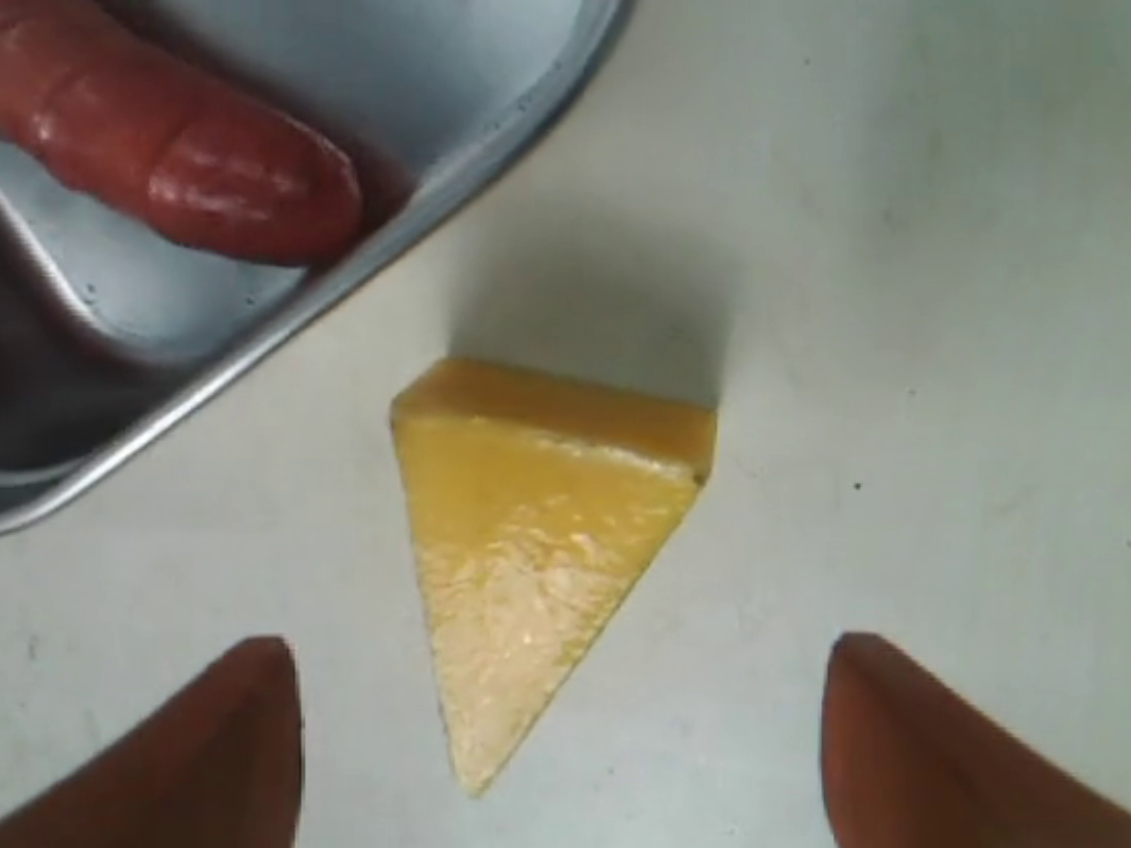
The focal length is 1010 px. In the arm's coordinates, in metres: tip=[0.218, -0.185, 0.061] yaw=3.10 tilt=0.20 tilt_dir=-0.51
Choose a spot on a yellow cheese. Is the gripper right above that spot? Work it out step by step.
Yellow cheese: at (541, 533)
Going straight down, the gripper lands at: (598, 600)
Error right in the image ≈ -0.008 m
Error up in the image ≈ 0.010 m
Image right, in the arm's axes = (cos(yaw), sin(yaw)) = (cos(3.10), sin(3.10)) = (-0.999, 0.042)
Image up, in the arm's axes = (-sin(yaw), cos(yaw)) = (-0.042, -0.999)
Move = error right × image right + error up × image up = -0.008 × (-0.999, 0.042) + 0.010 × (-0.042, -0.999) = (0.008, -0.010) m
Goal = tip + move = (0.218, -0.185) + (0.008, -0.010) = (0.226, -0.195) m
Distance to move = √(0.008² + (-0.010)²) = 0.013 m
Lined up (within 0.02 m)? 0.013 < 0.02, so yes
